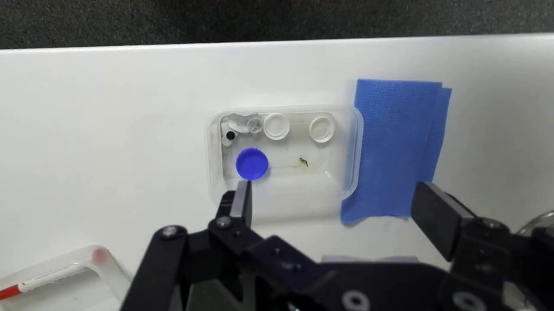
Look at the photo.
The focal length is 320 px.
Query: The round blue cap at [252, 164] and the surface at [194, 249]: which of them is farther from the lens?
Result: My answer is the round blue cap at [252, 164].
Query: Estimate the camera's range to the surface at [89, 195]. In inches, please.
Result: Roughly 14.2in.
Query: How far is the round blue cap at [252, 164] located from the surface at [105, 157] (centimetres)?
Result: It's about 16.2cm.
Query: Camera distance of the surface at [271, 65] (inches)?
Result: I'd estimate 13.8in.
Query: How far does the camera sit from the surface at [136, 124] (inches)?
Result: That's 13.6in.
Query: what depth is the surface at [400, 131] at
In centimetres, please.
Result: I'd say 39.6cm.
